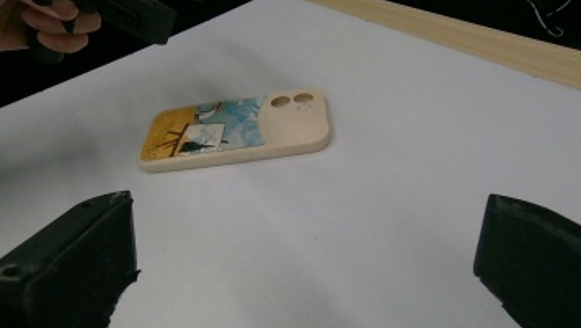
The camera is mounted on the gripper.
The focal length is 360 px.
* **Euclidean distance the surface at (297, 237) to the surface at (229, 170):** 0.090 meters
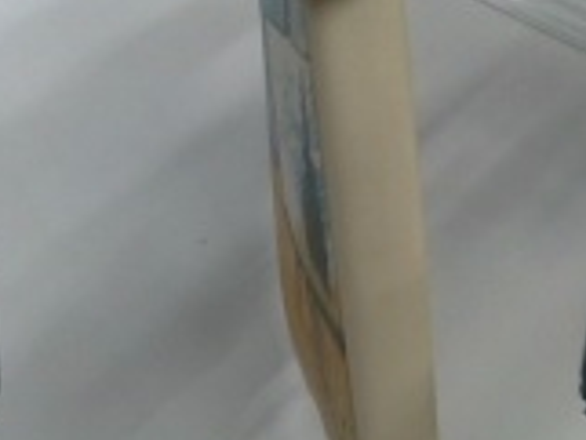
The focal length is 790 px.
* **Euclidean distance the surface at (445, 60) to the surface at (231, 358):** 0.131 meters
